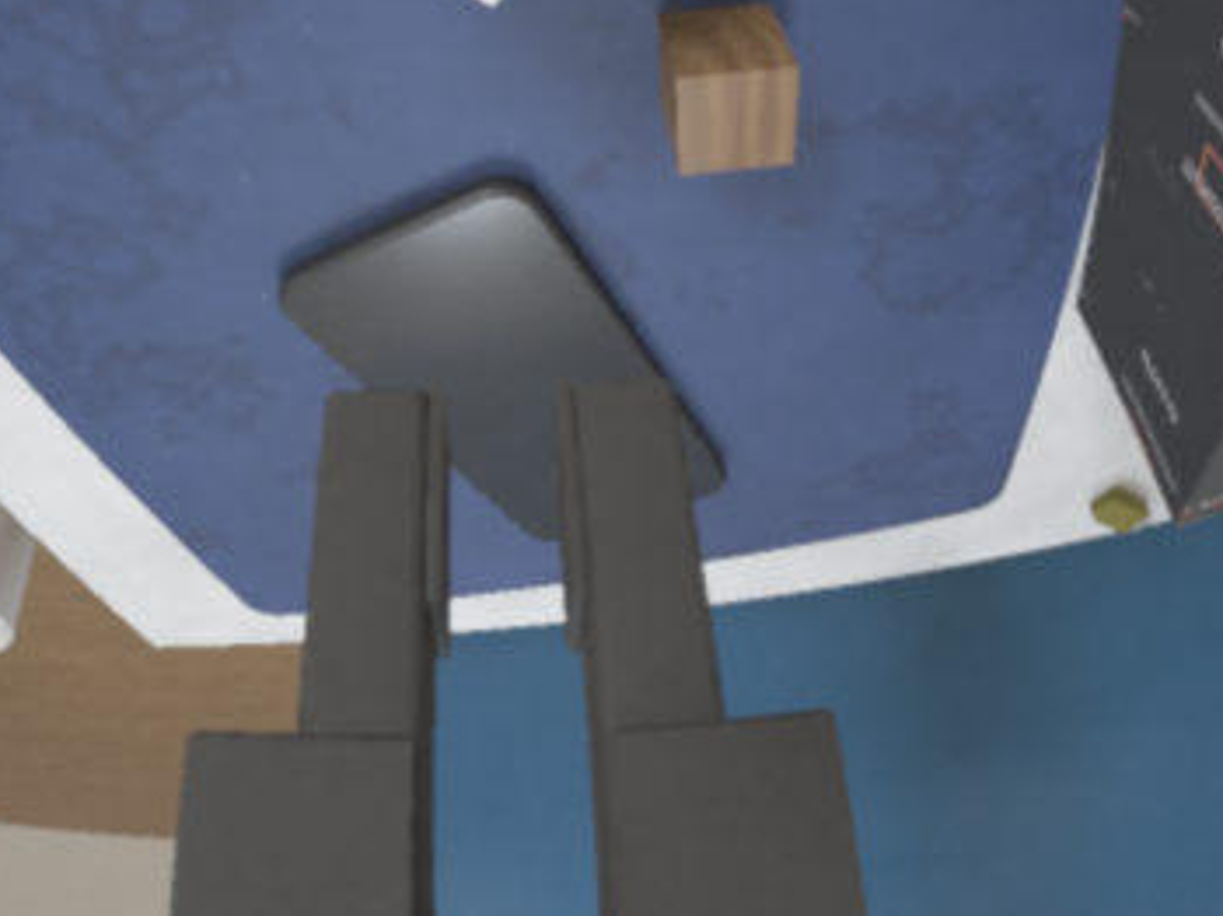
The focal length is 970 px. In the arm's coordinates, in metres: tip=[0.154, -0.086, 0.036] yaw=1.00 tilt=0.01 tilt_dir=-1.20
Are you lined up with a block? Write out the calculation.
Block: pixel (728, 89)
Going straight down, the gripper lands at: (487, 21)
Gap right in the image ≈ 0.047 m
Gap up in the image ≈ -0.002 m
Image right, in the arm's axes = (cos(yaw), sin(yaw)) = (cos(1.00), sin(1.00)) = (0.540, 0.841)
Image up, in the arm's axes = (-sin(yaw), cos(yaw)) = (-0.841, 0.540)
Move = gap right × image right + gap up × image up = 0.047 × (0.540, 0.841) + (-0.002) × (-0.841, 0.540) = (0.027, 0.038) m
Goal = tip + move = (0.154, -0.086) + (0.027, 0.038) = (0.181, -0.048) m
Distance to move = √(0.027² + 0.038²) = 0.047 m
Lined up (within 0.02 m)? 0.047 ≥ 0.02, so no
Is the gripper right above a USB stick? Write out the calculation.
USB stick: pixel (1119, 512)
Going straight down, the gripper lands at: (487, 21)
Gap right in the image ≈ 0.269 m
Gap up in the image ≈ -0.222 m
Image right, in the arm's axes = (cos(yaw), sin(yaw)) = (cos(1.00), sin(1.00)) = (0.540, 0.841)
Image up, in the arm's axes = (-sin(yaw), cos(yaw)) = (-0.841, 0.540)
Move = gap right × image right + gap up × image up = 0.269 × (0.540, 0.841) + (-0.222) × (-0.841, 0.540) = (0.332, 0.106) m
Goal = tip + move = (0.154, -0.086) + (0.332, 0.106) = (0.486, 0.020) m
Distance to move = √(0.332² + 0.106²) = 0.349 m
Lined up (within 0.02 m)? 0.349 ≥ 0.02, so no
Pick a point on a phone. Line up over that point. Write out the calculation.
Phone: pixel (483, 333)
Going straight down, the gripper lands at: (487, 21)
Gap right in the image ≈ -0.004 m
Gap up in the image ≈ -0.092 m
Image right, in the arm's axes = (cos(yaw), sin(yaw)) = (cos(1.00), sin(1.00)) = (0.540, 0.841)
Image up, in the arm's axes = (-sin(yaw), cos(yaw)) = (-0.841, 0.540)
Move = gap right × image right + gap up × image up = -0.004 × (0.540, 0.841) + (-0.092) × (-0.841, 0.540) = (0.075, -0.053) m
Goal = tip + move = (0.154, -0.086) + (0.075, -0.053) = (0.229, -0.139) m
Distance to move = √(0.075² + (-0.053)²) = 0.092 m
Lined up before moving (within 0.02 m)? 0.092 ≥ 0.02, so no
